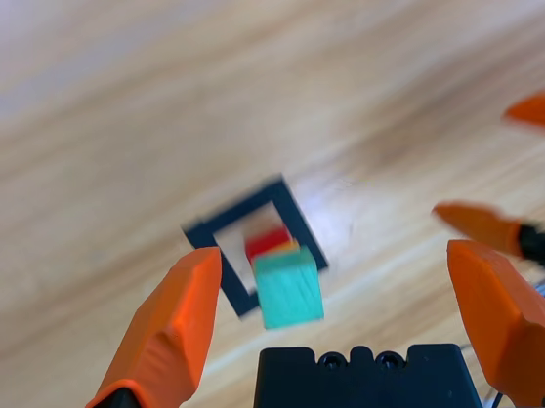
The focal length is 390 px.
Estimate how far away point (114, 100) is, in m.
0.31
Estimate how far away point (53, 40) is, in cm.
29.6
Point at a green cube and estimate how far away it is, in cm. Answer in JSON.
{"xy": [287, 277], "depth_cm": 28.3}
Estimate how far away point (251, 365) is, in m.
0.39
